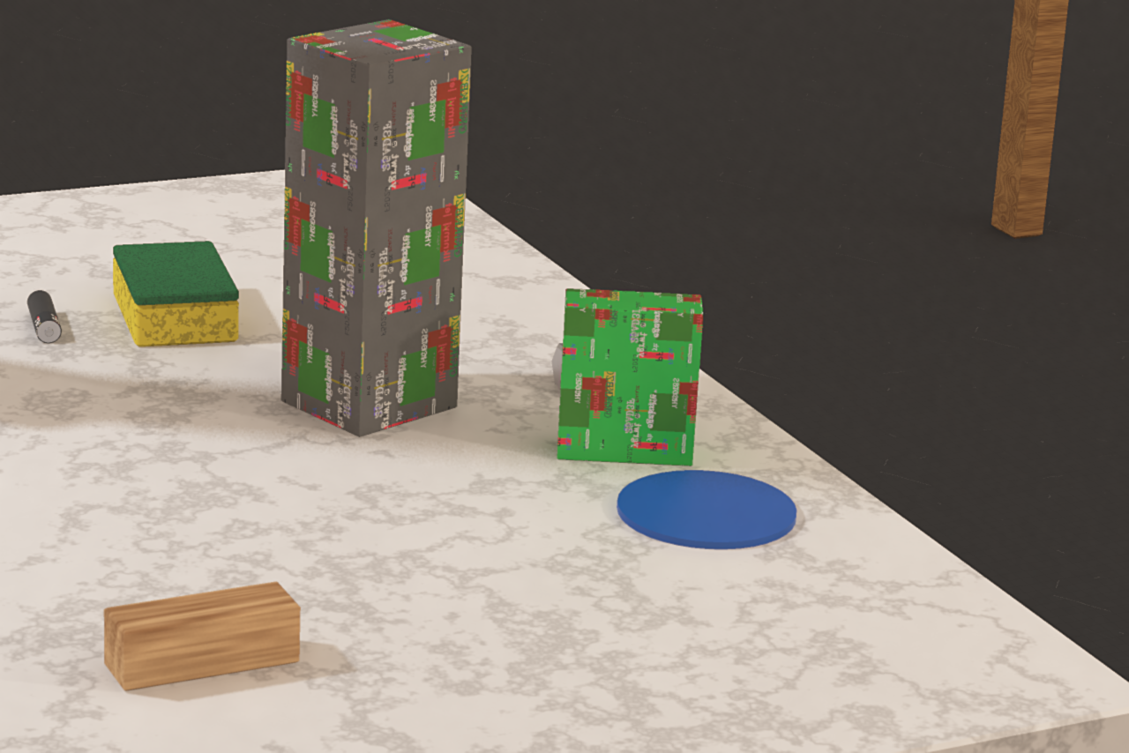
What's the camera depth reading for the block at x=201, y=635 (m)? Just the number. 1.32
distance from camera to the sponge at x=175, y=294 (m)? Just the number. 1.69
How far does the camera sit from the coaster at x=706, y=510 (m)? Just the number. 1.52
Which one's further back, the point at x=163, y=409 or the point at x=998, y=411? point at x=998, y=411
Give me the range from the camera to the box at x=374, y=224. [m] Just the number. 1.55
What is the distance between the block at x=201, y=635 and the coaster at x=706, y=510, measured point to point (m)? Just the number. 0.31
